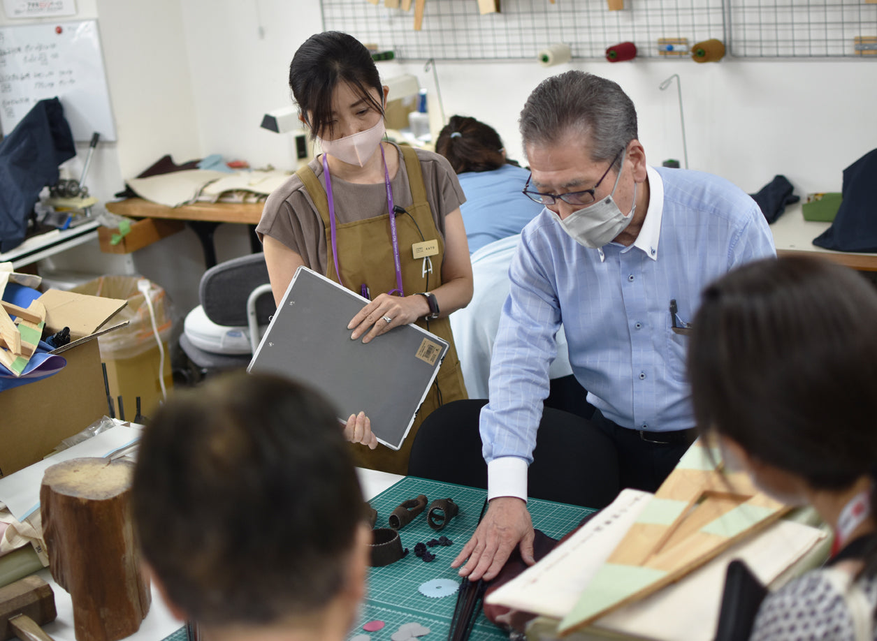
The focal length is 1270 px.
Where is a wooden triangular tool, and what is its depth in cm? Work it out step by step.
Pixel: (676, 533)
Edges: (559, 630), (748, 477)
Size in pixels = √((748 − 559)² + (630 − 477)²) = 243 px
Actual size ≈ 30.5 cm
Distance from the camera = focal length × actual size / size in pixels = 1270 × 30.5 / 243 = 159.4 cm
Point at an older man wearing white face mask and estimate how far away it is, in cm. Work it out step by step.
Pixel: (600, 299)
Edges: (530, 562), (632, 102)
Size in pixels = √((632 − 530)² + (562 − 102)²) = 471 px
Actual size ≈ 77.2 cm
Distance from the camera = focal length × actual size / size in pixels = 1270 × 77.2 / 471 = 208.2 cm
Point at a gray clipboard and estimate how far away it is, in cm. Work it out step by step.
Pixel: (346, 359)
Edges: (275, 312), (423, 400)
Size in pixels = √((423 − 275)² + (400 − 312)²) = 172 px
Actual size ≈ 29.9 cm
Distance from the camera = focal length × actual size / size in pixels = 1270 × 29.9 / 172 = 220.8 cm
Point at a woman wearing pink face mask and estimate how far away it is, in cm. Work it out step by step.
Pixel: (368, 221)
Edges: (319, 35), (407, 466)
Size in pixels = √((407 − 319)² + (466 − 35)²) = 440 px
Actual size ≈ 80.9 cm
Distance from the camera = focal length × actual size / size in pixels = 1270 × 80.9 / 440 = 233.5 cm
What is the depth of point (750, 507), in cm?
163.2
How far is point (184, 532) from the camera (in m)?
1.31
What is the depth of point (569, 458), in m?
2.12
